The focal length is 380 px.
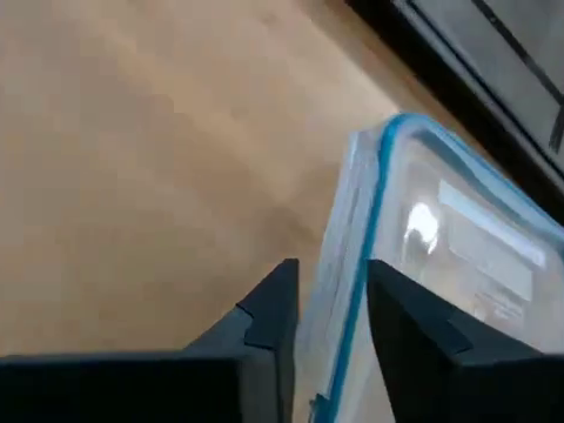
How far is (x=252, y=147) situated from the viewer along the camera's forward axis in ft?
0.546

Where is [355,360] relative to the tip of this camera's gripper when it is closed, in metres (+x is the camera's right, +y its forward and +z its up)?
(0.013, 0.048, -0.043)

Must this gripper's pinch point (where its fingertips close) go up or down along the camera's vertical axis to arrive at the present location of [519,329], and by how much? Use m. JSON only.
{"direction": "down", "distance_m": 0.046}

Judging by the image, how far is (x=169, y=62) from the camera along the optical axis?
15.8cm

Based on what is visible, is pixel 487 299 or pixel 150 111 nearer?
pixel 150 111

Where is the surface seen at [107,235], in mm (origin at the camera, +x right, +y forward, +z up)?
(-61, 137, -8)

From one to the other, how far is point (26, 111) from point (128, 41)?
0.046 meters

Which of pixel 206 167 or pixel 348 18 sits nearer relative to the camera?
pixel 206 167

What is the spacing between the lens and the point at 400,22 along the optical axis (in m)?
0.209

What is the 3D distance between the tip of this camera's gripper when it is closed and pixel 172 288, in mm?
67

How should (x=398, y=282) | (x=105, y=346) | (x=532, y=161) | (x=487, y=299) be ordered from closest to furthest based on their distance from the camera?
(x=398, y=282) → (x=105, y=346) → (x=487, y=299) → (x=532, y=161)

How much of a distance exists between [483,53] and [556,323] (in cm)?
178.6

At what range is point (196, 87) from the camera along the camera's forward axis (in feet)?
0.529

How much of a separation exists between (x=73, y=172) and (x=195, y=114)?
5.1 cm

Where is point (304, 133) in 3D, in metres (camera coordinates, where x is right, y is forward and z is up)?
(0.011, 0.179, 0.037)

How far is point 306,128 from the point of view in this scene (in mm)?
179

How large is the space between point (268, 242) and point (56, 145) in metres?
0.085

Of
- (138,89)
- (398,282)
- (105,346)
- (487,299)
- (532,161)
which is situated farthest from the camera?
(532,161)

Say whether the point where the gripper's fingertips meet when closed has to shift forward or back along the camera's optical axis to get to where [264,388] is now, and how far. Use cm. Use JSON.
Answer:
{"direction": "back", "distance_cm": 5.2}

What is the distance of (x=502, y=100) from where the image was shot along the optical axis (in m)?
0.228

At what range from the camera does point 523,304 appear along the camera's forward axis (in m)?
0.202

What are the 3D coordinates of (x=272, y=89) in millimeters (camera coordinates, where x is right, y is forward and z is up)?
(-4, 176, 56)

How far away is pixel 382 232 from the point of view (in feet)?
0.545

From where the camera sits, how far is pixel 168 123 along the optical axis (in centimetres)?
15.4

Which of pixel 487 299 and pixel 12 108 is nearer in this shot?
pixel 12 108

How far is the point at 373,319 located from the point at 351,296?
2.39 inches

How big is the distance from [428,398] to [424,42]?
20.2cm
